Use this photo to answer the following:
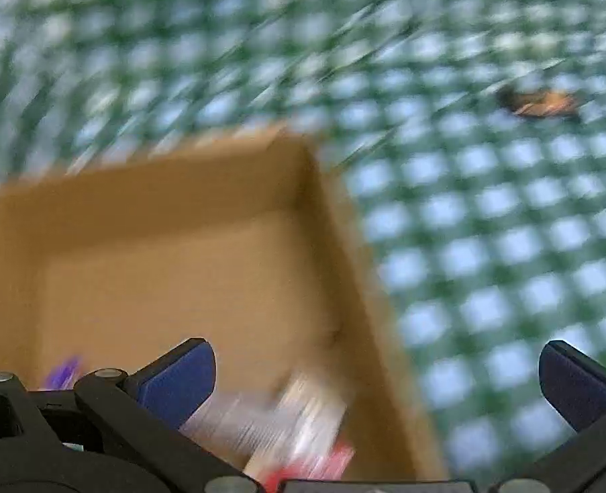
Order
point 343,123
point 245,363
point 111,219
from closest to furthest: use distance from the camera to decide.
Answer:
point 245,363 < point 111,219 < point 343,123

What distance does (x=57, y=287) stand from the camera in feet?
1.402

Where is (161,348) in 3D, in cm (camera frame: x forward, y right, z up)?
(39.4, -11.8, -8.4)

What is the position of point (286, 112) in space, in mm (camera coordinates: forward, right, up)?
(591, -23, 161)

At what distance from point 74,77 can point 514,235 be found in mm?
580

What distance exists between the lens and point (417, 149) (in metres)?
0.540

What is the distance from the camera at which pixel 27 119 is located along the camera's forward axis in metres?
0.527

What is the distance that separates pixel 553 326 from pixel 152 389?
1.300 ft

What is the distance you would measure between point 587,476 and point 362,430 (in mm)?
301

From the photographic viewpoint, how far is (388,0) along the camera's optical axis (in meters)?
0.601

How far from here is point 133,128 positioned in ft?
1.962

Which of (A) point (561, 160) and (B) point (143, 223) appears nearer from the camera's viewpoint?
(B) point (143, 223)

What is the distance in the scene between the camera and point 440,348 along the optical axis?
15.96 inches

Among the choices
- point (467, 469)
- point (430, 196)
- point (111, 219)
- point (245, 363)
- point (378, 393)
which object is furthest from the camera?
point (430, 196)

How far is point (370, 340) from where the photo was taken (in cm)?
30.3

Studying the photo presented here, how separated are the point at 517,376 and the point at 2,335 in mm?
422

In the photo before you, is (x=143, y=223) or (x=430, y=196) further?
(x=430, y=196)

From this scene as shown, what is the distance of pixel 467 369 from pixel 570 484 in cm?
35.5

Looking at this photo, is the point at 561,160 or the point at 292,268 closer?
the point at 292,268

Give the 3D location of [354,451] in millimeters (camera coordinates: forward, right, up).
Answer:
(333, 32, -145)

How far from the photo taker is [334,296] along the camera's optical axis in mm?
401

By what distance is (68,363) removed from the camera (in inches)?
14.89

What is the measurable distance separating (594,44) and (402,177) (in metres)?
0.426
